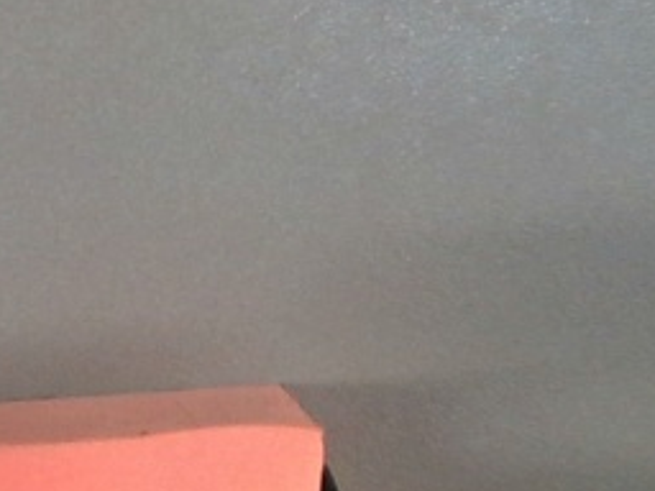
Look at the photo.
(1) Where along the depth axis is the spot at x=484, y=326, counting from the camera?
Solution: 201 millimetres
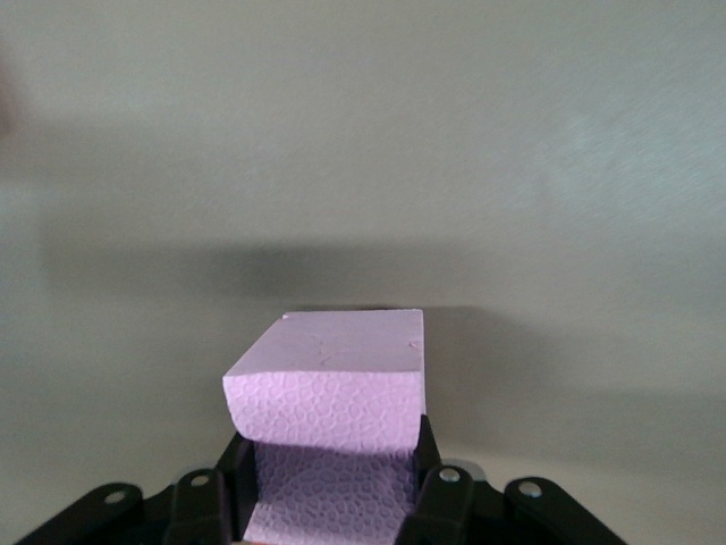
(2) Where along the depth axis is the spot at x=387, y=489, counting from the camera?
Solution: 128 millimetres
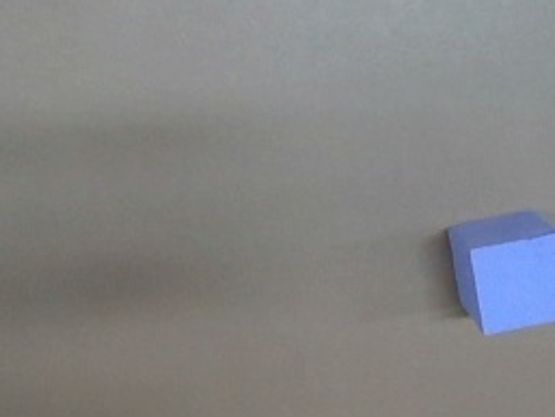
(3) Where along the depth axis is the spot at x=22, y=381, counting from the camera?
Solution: 609 millimetres
